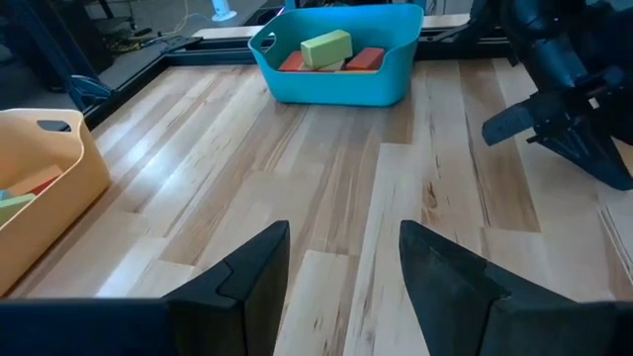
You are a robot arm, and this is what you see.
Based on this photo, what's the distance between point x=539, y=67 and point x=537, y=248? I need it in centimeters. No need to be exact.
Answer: 15 cm.
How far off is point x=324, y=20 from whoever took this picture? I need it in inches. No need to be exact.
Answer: 18 in.
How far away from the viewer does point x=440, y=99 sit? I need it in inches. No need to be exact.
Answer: 15 in.
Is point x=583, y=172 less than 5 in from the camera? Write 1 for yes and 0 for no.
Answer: 0
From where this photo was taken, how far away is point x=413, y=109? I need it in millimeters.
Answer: 383 mm.
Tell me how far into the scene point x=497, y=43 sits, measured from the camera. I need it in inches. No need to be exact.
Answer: 17 in.
